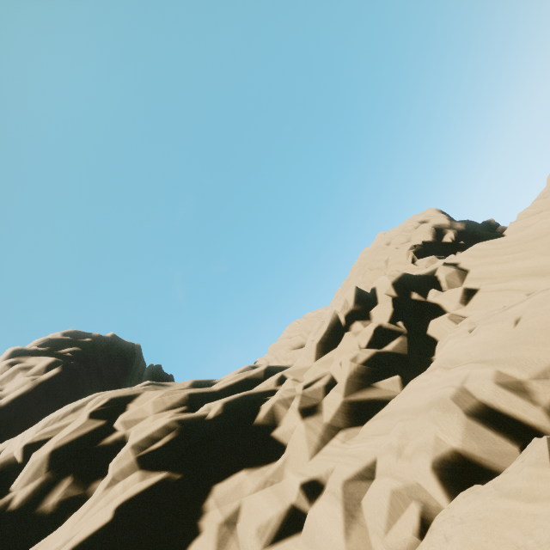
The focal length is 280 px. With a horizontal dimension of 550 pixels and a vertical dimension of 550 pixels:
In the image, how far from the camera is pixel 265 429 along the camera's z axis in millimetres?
9727

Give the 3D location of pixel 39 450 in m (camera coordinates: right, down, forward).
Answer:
(-9.28, 6.91, 10.82)

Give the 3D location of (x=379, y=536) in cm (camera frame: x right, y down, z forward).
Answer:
(217, 544, 571)

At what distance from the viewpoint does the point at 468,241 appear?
68.3 feet

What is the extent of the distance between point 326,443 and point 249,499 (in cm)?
273

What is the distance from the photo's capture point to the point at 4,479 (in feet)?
34.4

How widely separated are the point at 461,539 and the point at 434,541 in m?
0.82

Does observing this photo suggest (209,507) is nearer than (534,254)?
Yes

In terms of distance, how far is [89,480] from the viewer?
384 inches

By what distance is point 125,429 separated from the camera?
1102cm

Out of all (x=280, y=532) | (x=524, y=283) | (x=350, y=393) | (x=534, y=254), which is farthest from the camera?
(x=534, y=254)

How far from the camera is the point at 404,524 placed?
5641 millimetres

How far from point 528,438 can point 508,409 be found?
0.57 m

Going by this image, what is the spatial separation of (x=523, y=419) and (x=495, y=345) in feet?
7.60

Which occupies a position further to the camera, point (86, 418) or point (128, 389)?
point (128, 389)

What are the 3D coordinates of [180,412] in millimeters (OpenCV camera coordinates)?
(-3783, 5545, 11055)

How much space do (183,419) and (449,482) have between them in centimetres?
819

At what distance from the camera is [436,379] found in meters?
8.05

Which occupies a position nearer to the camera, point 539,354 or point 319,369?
point 539,354

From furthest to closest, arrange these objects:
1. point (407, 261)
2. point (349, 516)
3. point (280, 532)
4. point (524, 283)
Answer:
point (407, 261) > point (524, 283) > point (280, 532) > point (349, 516)

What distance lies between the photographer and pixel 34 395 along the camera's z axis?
25.7 m

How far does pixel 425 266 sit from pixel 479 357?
1007 centimetres

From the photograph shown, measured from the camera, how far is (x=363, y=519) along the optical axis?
241 inches
